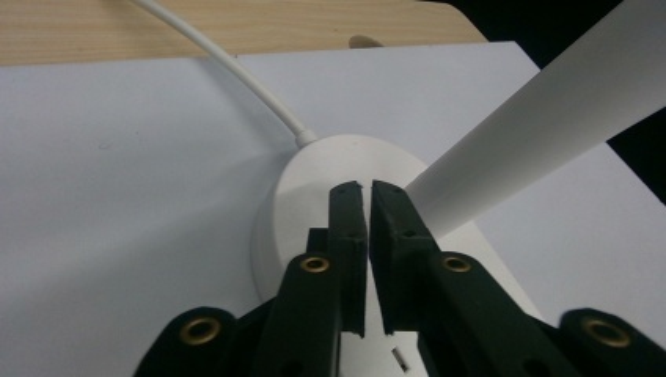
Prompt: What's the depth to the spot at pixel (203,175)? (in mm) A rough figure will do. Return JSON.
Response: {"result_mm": 145}

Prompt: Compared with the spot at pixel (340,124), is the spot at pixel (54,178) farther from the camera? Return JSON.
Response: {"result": false}

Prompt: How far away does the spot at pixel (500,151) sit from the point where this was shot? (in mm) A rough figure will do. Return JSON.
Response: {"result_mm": 86}

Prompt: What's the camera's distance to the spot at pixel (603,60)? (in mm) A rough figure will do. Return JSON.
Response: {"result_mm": 66}

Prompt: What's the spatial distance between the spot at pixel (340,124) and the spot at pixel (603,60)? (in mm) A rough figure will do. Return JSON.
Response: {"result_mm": 145}

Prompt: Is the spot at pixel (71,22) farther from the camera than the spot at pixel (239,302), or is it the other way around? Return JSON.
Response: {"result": "spot at pixel (71,22)"}

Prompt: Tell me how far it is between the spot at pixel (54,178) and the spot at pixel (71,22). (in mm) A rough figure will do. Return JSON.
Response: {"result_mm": 110}

